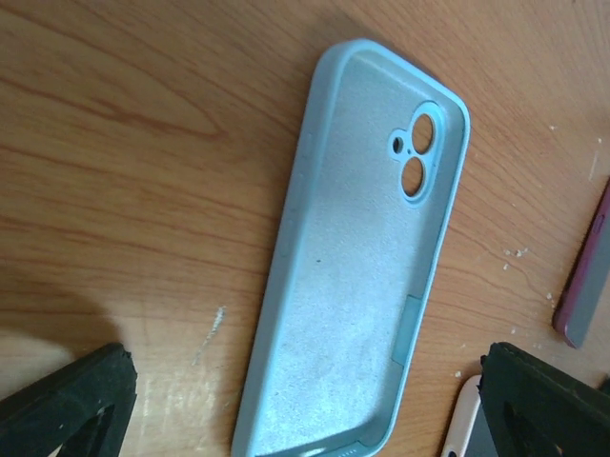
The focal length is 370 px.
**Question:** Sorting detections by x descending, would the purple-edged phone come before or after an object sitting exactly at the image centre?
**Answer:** before

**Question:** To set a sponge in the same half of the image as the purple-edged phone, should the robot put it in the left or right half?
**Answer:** right

